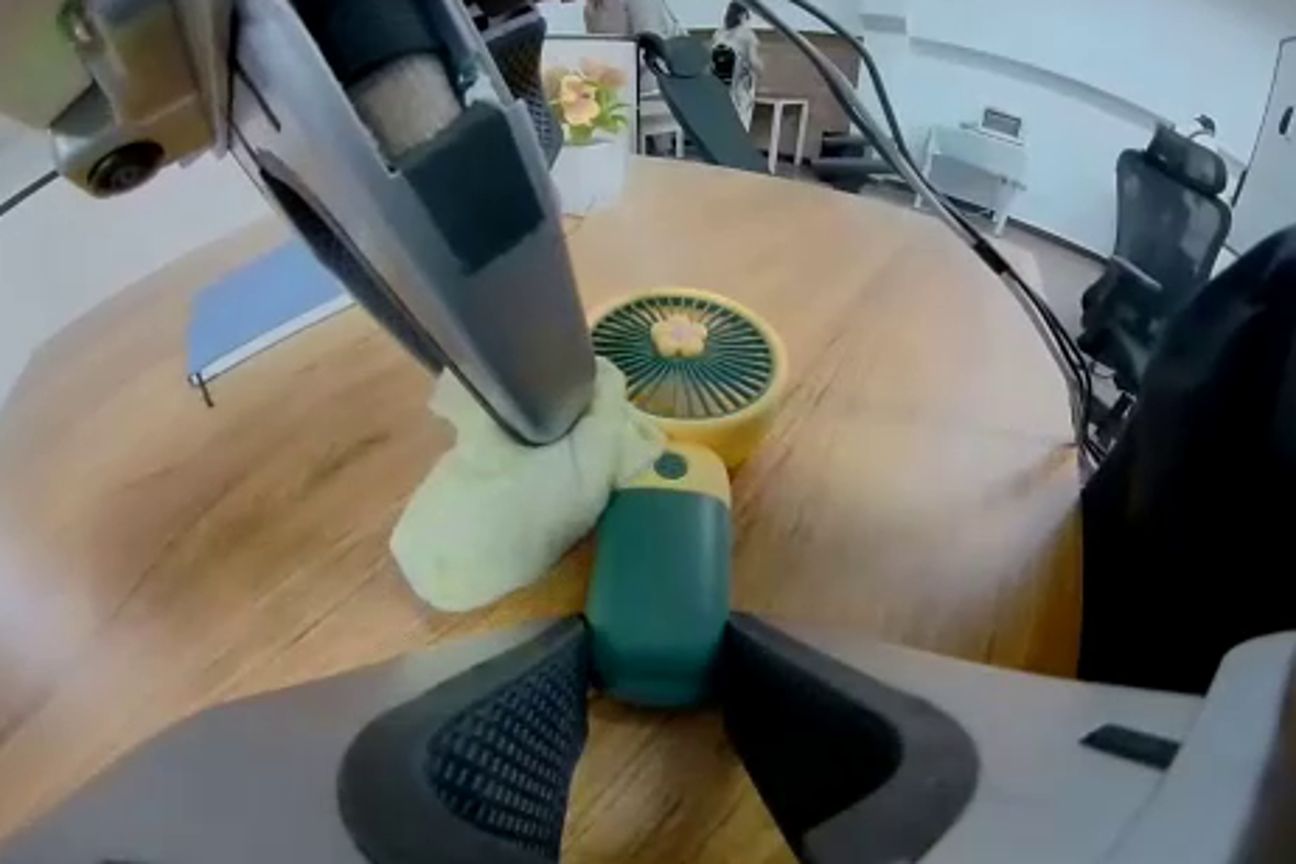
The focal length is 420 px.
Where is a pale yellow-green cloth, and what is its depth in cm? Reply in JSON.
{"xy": [486, 514], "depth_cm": 10.2}
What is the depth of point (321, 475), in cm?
15.3
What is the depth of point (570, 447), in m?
0.111
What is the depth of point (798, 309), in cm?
25.9
